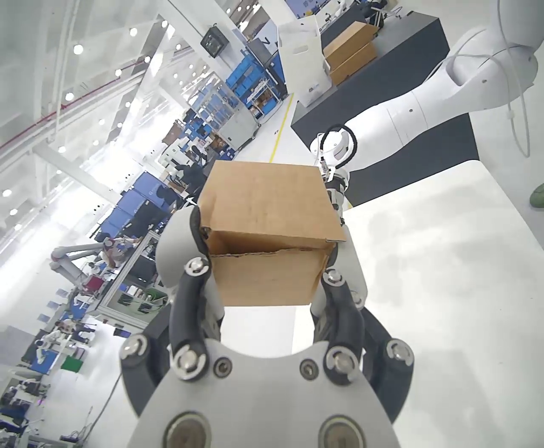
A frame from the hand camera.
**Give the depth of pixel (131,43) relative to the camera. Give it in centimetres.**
593.3

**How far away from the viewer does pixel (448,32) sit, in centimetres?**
214.7

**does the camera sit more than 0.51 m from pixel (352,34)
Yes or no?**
Yes

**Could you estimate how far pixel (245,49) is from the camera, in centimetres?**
606.8

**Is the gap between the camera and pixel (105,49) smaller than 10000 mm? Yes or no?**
Yes

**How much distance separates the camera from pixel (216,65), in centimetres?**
633.4

